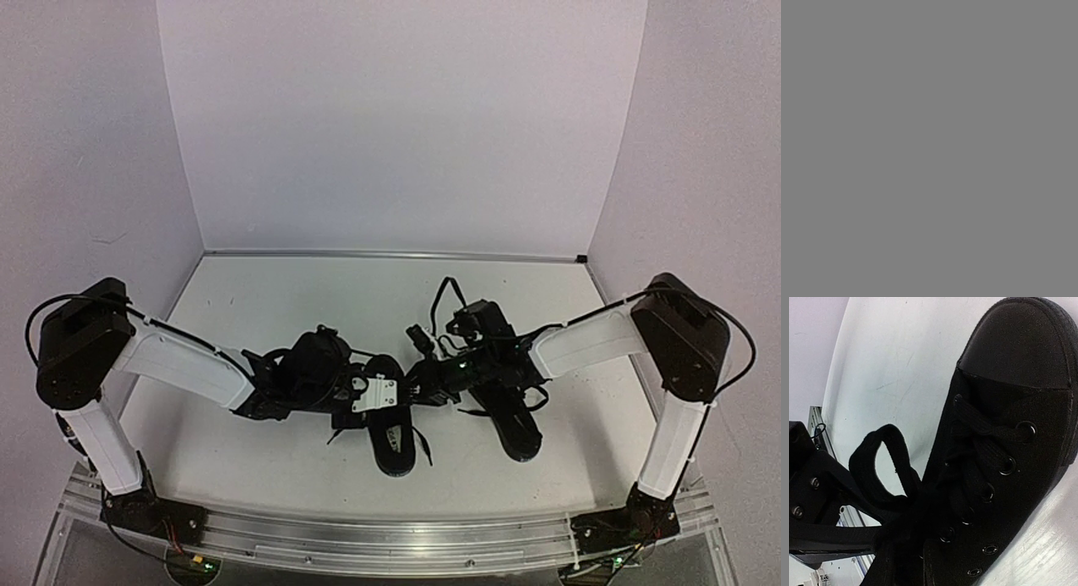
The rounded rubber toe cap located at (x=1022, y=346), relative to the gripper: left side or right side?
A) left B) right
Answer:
B) right
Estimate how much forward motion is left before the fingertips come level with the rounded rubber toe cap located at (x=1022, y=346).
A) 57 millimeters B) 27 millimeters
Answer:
B) 27 millimeters
